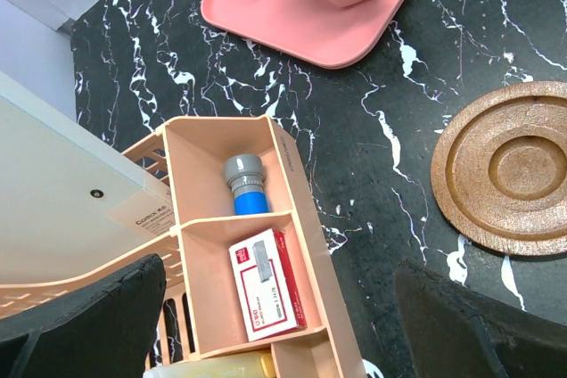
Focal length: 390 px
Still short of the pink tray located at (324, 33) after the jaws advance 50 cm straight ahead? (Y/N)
N.
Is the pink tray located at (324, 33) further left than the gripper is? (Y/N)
N.
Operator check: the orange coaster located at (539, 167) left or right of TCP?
I'm going with right.
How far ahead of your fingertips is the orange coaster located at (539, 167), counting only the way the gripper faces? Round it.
9 cm in the pointing direction.
